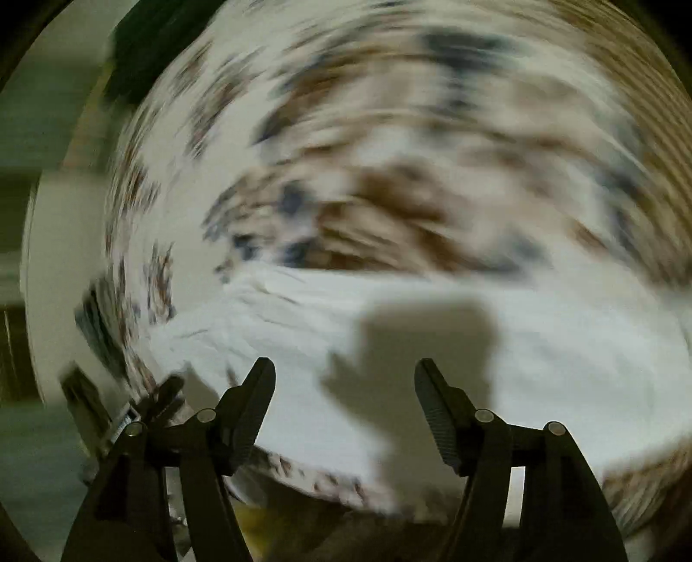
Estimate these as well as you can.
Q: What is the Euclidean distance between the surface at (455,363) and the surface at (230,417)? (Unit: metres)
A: Approximately 0.157 meters.
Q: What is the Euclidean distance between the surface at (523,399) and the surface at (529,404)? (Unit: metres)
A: Approximately 0.007 meters.
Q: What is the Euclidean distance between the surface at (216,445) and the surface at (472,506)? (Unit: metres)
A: Approximately 0.070 meters.
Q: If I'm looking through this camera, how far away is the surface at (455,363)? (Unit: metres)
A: I'd estimate 0.179 meters.
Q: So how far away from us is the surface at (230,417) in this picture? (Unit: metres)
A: The camera is 0.073 meters from the surface at (230,417).
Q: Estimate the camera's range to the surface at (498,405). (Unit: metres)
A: Maybe 0.166 meters.
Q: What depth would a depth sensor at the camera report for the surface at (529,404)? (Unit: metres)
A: Close to 0.155 meters.
